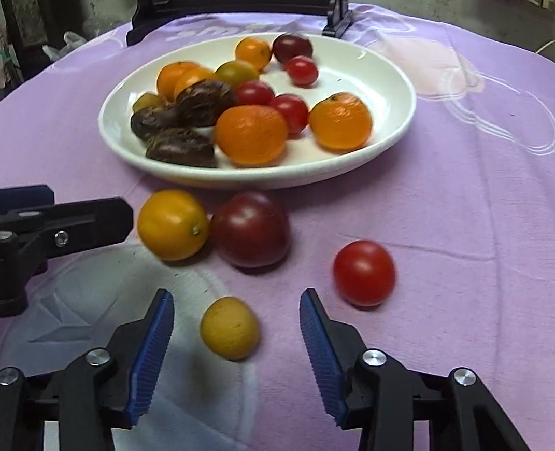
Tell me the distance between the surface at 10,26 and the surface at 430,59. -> 204.5 centimeters
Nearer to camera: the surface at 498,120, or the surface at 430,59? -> The surface at 498,120
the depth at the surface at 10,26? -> 104.8 centimeters
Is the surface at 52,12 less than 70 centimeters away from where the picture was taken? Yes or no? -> No
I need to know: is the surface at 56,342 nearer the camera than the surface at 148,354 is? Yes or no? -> No
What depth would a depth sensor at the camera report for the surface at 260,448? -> 10.9 centimeters
